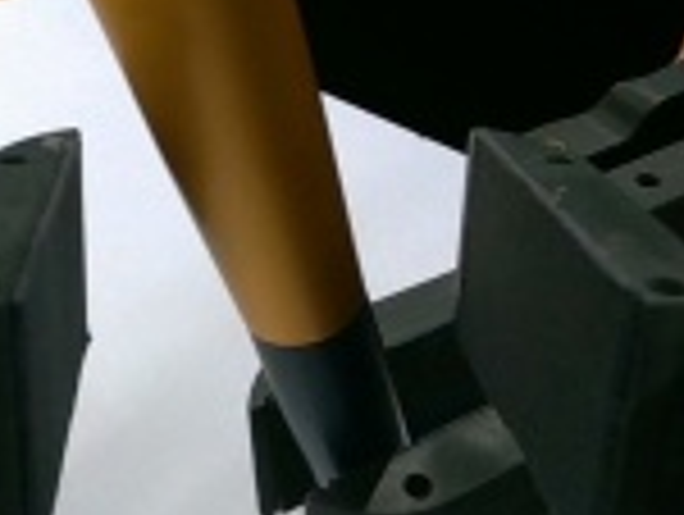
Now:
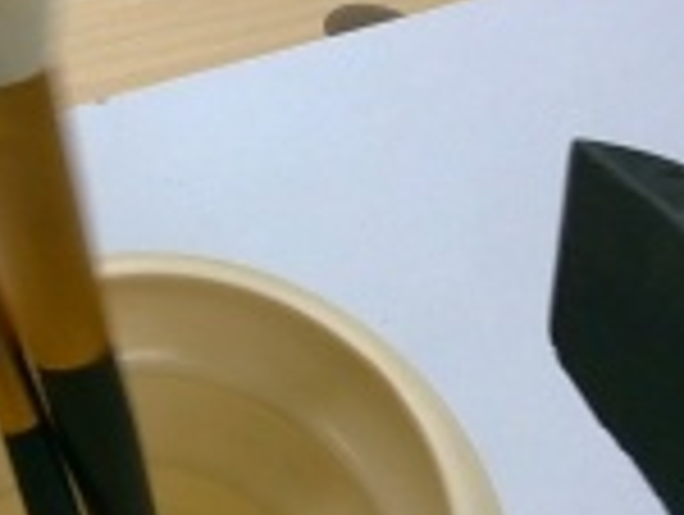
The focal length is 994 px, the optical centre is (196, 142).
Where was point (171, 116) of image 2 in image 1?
out of view
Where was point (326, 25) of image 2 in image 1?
out of view
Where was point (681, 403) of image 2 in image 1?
on the gripper
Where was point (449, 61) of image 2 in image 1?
out of view
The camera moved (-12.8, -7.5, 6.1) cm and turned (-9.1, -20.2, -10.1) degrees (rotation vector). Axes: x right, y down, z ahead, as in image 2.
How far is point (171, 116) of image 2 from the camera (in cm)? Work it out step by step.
Match in image 1: out of view, so can't triangulate
Depth by eye ~ 35.0 cm
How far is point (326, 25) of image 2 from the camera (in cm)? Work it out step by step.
Match in image 1: out of view, so can't triangulate
Depth by eye ~ 44.3 cm
